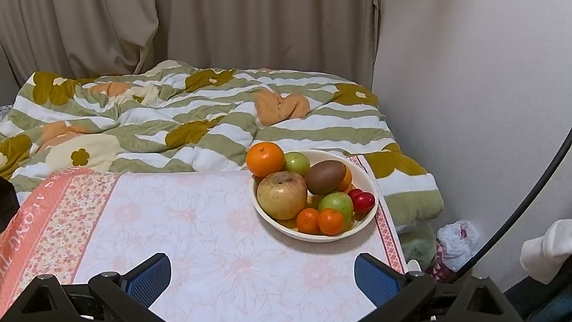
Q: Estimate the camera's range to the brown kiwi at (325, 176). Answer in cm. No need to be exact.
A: 41 centimeters
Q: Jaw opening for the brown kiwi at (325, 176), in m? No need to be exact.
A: 0.06 meters
